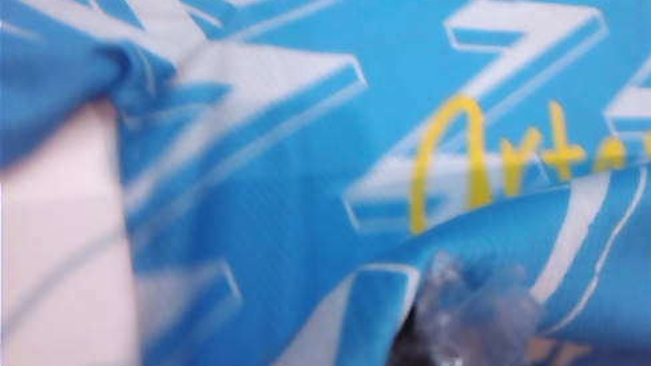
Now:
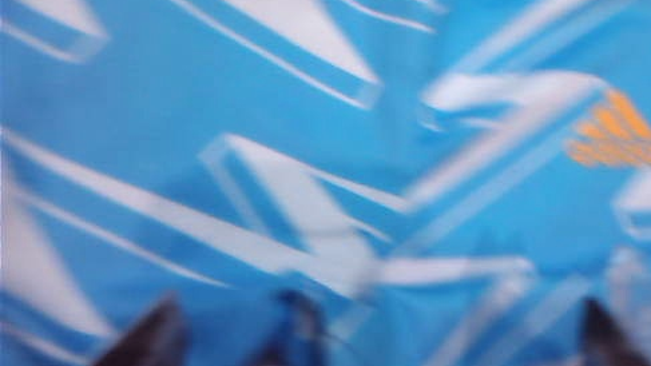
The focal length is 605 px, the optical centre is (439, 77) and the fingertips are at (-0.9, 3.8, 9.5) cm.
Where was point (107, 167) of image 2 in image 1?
out of view
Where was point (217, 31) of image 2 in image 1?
out of view
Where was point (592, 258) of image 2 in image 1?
[417, 62]
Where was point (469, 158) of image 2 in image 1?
out of view
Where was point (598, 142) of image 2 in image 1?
out of view
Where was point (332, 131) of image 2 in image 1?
out of view
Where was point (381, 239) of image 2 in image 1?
[213, 25]
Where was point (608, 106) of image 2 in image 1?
out of view
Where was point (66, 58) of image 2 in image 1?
out of view
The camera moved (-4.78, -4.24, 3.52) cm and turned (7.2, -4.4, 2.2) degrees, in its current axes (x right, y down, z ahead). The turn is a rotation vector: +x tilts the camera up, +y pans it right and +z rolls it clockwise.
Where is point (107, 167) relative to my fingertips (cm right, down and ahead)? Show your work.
Same point in image 1: out of view, so can't triangulate
Estimated depth ≈ 18.2 cm
Right of the camera = (x − centre x) × depth ÷ focal length = (107 − 439) × 18.2 ÷ 605 = -10.0 cm
Down from the camera = (y − centre y) × depth ÷ focal length = (167 − 77) × 18.2 ÷ 605 = 2.7 cm
Offset = (right, down, depth) − fingertips = (-10.0, 2.7, 18.2) − (-0.9, 3.8, 9.5) = (-9.1, -1.1, 8.7) cm
If I closed now, would that point be between the fingertips? no
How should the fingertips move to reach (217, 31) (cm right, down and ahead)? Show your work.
Same point in image 1: out of view, so can't triangulate
Estimated depth ≈ 21.3 cm
Right of the camera = (x − centre x) × depth ÷ focal length = (217 − 439) × 21.3 ÷ 605 = -7.8 cm
Down from the camera = (y − centre y) × depth ÷ focal length = (31 − 77) × 21.3 ÷ 605 = -1.6 cm
Offset = (right, down, depth) − fingertips = (-7.8, -1.6, 21.3) − (-0.9, 3.8, 9.5) = (-6.9, -5.4, 11.8) cm
If I closed now, would that point be between the fingertips? no
